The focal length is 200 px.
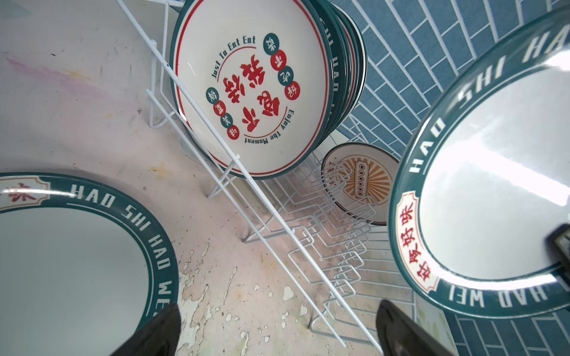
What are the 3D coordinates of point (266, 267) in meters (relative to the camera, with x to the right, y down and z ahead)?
(-0.016, 0.098, 0.287)

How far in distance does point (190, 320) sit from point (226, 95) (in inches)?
9.76

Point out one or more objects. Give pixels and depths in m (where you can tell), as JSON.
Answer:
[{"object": "divider wires", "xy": [321, 257]}, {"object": "orange sunburst", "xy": [361, 182], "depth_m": 0.389}]

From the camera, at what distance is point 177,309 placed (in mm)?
91

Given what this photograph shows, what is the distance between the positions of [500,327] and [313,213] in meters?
0.670

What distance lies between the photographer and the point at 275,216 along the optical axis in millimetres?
182

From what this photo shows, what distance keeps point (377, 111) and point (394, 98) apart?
0.053 m

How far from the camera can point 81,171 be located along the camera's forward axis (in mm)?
202

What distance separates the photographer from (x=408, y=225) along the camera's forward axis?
145 mm

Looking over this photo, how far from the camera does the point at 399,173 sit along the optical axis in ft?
0.423

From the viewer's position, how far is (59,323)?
155mm

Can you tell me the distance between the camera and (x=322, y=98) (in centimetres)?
22.4

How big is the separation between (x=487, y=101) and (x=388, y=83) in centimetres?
52.8

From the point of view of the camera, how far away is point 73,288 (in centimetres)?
16.7

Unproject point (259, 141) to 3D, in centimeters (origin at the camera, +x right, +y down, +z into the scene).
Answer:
(-2.5, -6.7, 27.2)

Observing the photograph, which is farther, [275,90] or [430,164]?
[275,90]

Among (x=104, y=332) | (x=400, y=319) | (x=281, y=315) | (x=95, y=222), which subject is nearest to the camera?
(x=400, y=319)

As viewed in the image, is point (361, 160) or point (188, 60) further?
point (361, 160)
